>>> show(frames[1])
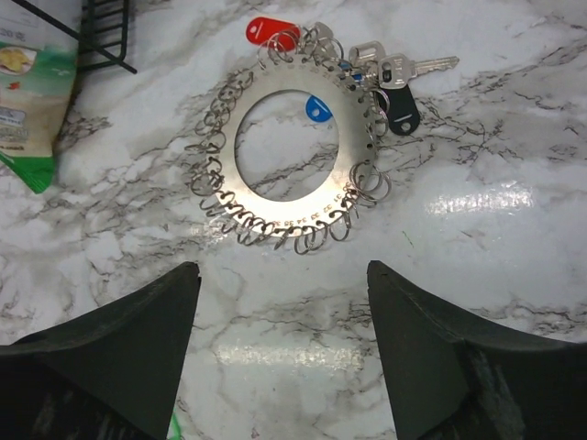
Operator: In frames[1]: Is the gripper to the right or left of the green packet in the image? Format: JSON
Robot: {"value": "right"}
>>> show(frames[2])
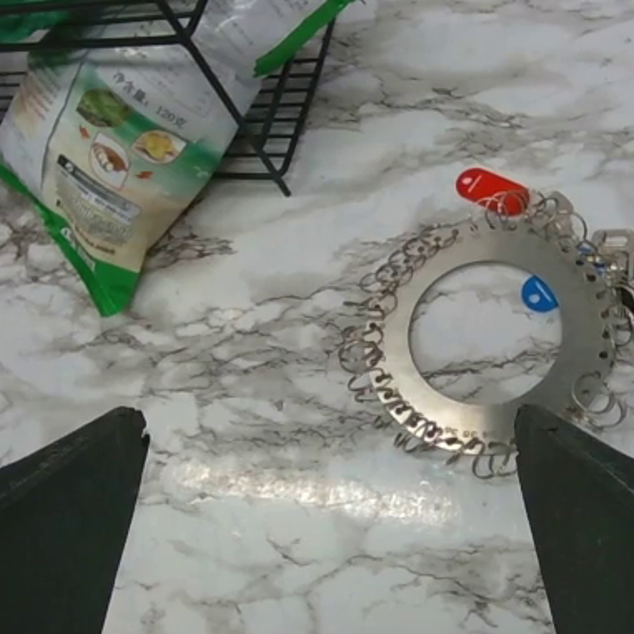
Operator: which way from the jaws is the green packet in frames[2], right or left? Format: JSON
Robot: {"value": "left"}
